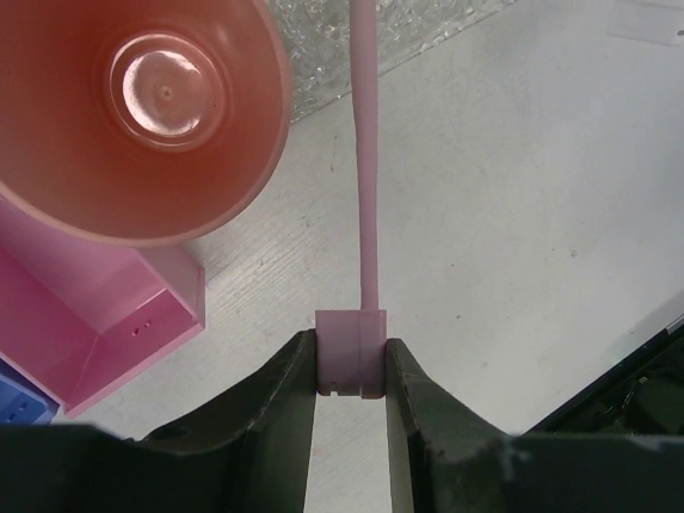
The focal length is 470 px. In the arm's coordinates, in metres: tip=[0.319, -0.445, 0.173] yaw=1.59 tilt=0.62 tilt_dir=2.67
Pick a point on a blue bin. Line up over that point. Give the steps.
Blue bin: pixel (14, 400)
Where the gripper would land: (350, 345)
Error right in the picture ≈ -0.157 m
Error up in the picture ≈ -0.081 m
Picture right, in the arm's axes = (cos(yaw), sin(yaw)) = (cos(1.59), sin(1.59)) = (-0.019, 1.000)
Picture up, in the arm's axes = (-sin(yaw), cos(yaw)) = (-1.000, -0.019)
Move = error right × picture right + error up × picture up = -0.157 × (-0.019, 1.000) + (-0.081) × (-1.000, -0.019) = (0.084, -0.155) m
Goal = tip + move = (0.319, -0.445) + (0.084, -0.155) = (0.403, -0.600) m
Distance to move = √(0.084² + (-0.155)²) = 0.176 m
Lined up before the move (within 0.02 m)? 0.176 ≥ 0.02, so no
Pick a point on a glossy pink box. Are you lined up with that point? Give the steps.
Glossy pink box: pixel (84, 313)
Where the gripper would land: (350, 345)
Error right in the picture ≈ -0.114 m
Error up in the picture ≈ -0.035 m, ignoring height (the point only appears above the landing spot because of the viewpoint)
Picture right, in the arm's axes = (cos(yaw), sin(yaw)) = (cos(1.59), sin(1.59)) = (-0.019, 1.000)
Picture up, in the arm's axes = (-sin(yaw), cos(yaw)) = (-1.000, -0.019)
Move = error right × picture right + error up × picture up = -0.114 × (-0.019, 1.000) + (-0.035) × (-1.000, -0.019) = (0.037, -0.113) m
Goal = tip + move = (0.319, -0.445) + (0.037, -0.113) = (0.356, -0.558) m
Distance to move = √(0.037² + (-0.113)²) = 0.119 m
Lined up (within 0.02 m)? 0.119 ≥ 0.02, so no
